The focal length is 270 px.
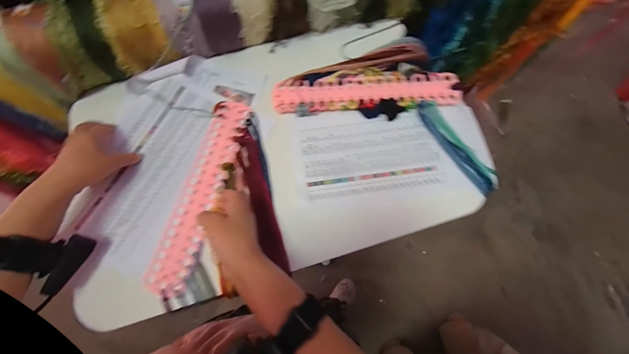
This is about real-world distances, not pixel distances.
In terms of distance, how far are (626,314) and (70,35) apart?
197.2 centimetres

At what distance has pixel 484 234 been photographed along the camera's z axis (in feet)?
4.17

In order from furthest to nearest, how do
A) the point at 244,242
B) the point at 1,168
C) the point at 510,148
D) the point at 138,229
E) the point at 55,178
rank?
the point at 510,148, the point at 1,168, the point at 138,229, the point at 55,178, the point at 244,242

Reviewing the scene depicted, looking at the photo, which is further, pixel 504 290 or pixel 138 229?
pixel 504 290

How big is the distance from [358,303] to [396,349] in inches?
9.91

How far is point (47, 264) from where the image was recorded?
31.9 cm

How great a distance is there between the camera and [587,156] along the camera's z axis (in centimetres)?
133.9

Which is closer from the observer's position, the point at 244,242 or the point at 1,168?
the point at 244,242

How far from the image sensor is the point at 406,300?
118.1 cm

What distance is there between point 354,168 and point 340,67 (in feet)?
0.57

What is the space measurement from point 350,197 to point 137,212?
1.006ft

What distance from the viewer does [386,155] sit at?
414mm

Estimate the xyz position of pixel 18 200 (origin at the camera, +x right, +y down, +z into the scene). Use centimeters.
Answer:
(-32.7, 2.6, 30.2)

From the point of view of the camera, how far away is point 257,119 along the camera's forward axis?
43.7cm

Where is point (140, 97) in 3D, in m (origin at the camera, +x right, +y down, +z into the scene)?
(-0.277, -0.126, 0.435)

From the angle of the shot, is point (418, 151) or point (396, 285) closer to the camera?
point (418, 151)

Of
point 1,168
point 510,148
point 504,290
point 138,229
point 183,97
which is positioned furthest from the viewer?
point 510,148

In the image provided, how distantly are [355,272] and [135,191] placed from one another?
3.417 ft

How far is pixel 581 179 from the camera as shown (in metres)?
1.32

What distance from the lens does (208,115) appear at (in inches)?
17.49

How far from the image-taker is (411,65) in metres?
0.45

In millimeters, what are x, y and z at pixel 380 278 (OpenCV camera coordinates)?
(298, 461, 1235)

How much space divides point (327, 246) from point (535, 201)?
4.843ft
